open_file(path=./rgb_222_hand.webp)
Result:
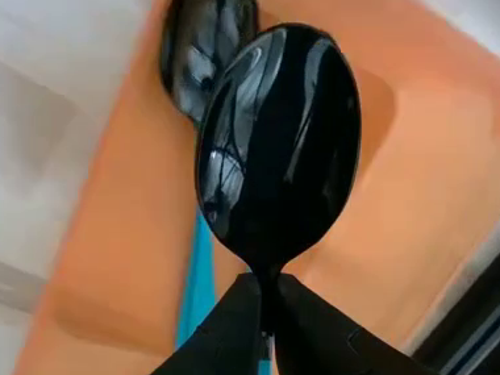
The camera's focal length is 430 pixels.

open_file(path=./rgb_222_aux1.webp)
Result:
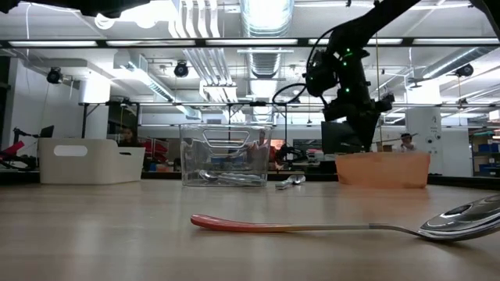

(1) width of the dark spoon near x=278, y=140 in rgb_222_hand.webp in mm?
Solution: 33 millimetres
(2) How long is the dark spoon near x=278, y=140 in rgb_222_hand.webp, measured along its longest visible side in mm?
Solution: 48 millimetres
